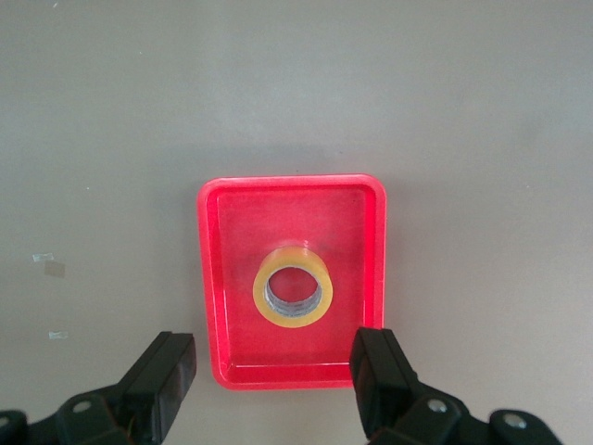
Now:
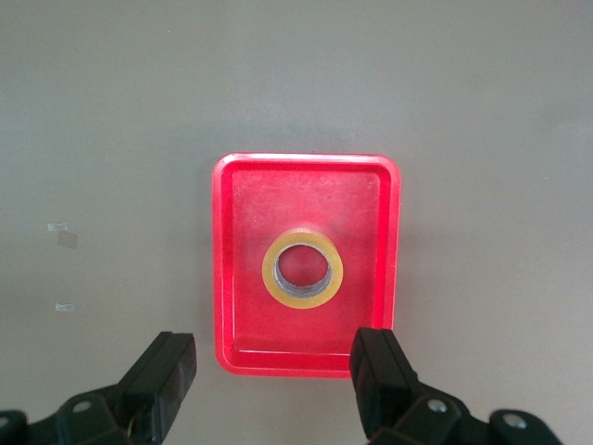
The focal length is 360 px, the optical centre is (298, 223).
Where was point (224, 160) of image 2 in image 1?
[208, 186]
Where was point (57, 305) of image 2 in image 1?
[51, 333]
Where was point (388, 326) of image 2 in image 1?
hidden
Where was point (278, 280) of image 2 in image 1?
[269, 301]
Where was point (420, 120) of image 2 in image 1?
[403, 134]
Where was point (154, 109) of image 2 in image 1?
[132, 135]
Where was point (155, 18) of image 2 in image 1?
[126, 39]
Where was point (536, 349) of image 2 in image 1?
[521, 348]
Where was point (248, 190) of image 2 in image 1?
[234, 212]
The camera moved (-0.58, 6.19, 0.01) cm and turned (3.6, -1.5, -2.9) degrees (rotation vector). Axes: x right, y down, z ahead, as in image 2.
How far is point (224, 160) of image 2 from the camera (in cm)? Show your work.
In image 1: (208, 186)
Lens distortion: small
Without the rotation = (208, 186) rotated by (-3.6, 1.5, 2.9) degrees = (220, 205)
Parallax in y = 205 - 160 = 45 px
Pixels from centre = 205 - 223 = -18 px
Depth = (focal length * move down - pixels from centre * move ahead) / parallax = (360 * 6.19 - (-18) * 0.01) / 45 = (2228.4 - (-0.18)) / 45 = 2228.58 / 45 = 49.5 cm
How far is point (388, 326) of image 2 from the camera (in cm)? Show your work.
In image 1: hidden, so can't triangulate
Depth by eye ≈ 53.2 cm
